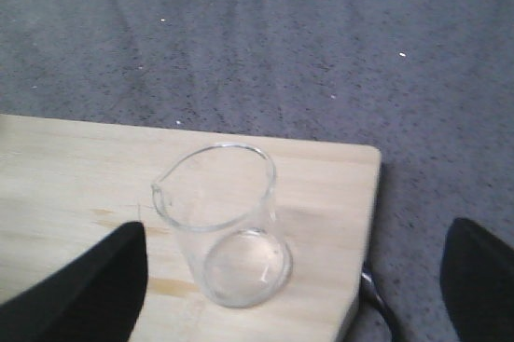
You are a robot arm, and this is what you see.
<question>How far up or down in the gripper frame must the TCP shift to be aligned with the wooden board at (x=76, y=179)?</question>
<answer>down by 5.9 cm</answer>
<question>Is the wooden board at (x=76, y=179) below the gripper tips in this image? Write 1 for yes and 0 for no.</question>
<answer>0</answer>
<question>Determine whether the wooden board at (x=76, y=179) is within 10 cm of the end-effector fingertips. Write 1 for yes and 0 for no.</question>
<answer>0</answer>
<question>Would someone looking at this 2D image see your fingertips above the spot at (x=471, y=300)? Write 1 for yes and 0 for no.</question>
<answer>1</answer>
